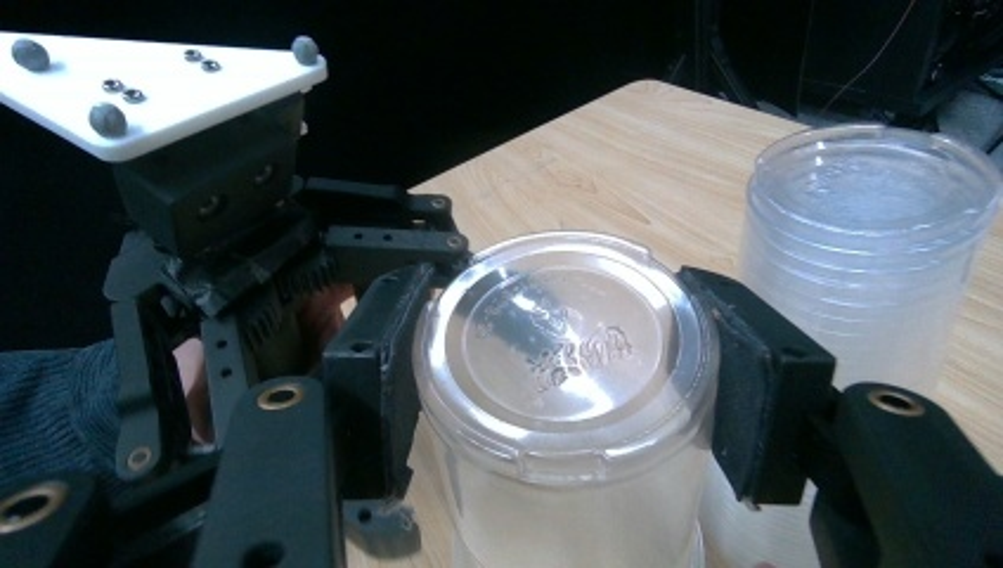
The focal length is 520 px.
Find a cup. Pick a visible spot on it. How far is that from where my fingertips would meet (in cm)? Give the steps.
Where the fingertips would meet: pixel (541, 313), depth: about 11.2 cm
Cup: pixel (566, 341), depth: about 7.7 cm
Forward = object depth - fingertip depth = 7.7 - 11.2 = -3.5 cm
Right of the fingertips: about 0.1 cm
Down from the fingertips: about 0.2 cm
Distance = sqrt(forward^2 + right^2 + down^2) = sqrt((-3.5)^2 + 0.1^2 + 0.2^2) = 3.5 cm
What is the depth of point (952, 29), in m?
1.265
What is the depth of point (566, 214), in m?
0.461
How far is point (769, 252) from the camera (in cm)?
13.4
